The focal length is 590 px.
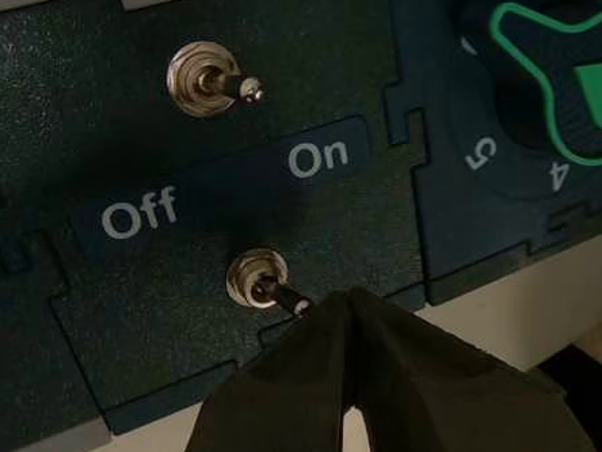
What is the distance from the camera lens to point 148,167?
0.137 m

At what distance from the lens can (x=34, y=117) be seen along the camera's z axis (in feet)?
0.408

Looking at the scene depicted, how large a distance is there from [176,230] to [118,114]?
0.031 meters

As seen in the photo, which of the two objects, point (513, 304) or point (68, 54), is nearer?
point (68, 54)

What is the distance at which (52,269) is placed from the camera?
0.137 meters

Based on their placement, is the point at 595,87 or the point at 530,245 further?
the point at 530,245

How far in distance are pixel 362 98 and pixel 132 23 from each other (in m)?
0.059

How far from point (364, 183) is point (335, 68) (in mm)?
32

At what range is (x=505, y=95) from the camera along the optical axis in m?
0.159

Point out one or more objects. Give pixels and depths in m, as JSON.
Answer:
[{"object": "bottom toggle switch", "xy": [265, 281], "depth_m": 0.152}]

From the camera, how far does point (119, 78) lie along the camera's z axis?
0.419 feet

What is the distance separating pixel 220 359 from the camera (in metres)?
0.163

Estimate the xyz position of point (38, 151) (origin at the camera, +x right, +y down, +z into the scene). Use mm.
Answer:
(-57, -16, 127)

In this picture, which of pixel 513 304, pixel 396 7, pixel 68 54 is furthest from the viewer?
pixel 513 304

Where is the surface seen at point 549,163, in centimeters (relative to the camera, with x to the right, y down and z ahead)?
(7.7, -1.9, 17.9)

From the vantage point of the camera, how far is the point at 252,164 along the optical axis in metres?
0.146

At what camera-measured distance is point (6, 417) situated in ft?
0.481

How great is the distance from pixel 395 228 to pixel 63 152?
0.090 m
